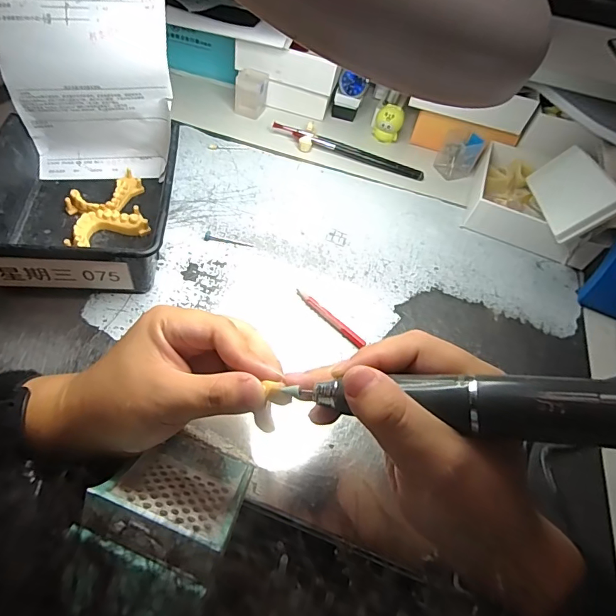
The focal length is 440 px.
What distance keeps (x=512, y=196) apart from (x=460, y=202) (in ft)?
0.184

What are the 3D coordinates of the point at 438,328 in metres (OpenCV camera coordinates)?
(0.114, 0.016, 0.407)

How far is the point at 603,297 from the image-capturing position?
0.439m

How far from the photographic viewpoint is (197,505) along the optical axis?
26.3 centimetres

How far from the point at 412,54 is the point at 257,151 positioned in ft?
1.209

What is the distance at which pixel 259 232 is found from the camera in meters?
0.438

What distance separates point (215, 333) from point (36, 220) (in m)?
0.277

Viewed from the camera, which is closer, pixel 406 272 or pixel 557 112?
pixel 406 272

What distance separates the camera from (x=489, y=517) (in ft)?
0.683

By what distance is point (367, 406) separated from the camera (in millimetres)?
199

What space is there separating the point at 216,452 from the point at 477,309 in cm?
27.1

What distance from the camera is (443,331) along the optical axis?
405mm

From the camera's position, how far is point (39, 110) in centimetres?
38.0

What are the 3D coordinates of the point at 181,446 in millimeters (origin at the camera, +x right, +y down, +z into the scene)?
(-89, 95, 304)

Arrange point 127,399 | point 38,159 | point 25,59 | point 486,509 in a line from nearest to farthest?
point 486,509 → point 127,399 → point 25,59 → point 38,159

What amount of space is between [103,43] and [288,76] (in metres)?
0.250

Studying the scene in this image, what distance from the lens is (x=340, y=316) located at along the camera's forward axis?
1.289 ft

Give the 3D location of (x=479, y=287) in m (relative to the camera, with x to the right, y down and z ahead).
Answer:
(0.164, -0.021, 0.444)

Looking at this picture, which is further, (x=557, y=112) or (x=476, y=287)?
(x=557, y=112)

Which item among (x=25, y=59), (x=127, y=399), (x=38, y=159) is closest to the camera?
(x=127, y=399)

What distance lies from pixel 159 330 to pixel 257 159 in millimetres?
320

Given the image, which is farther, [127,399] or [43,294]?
[43,294]

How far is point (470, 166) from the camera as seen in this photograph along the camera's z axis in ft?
1.764
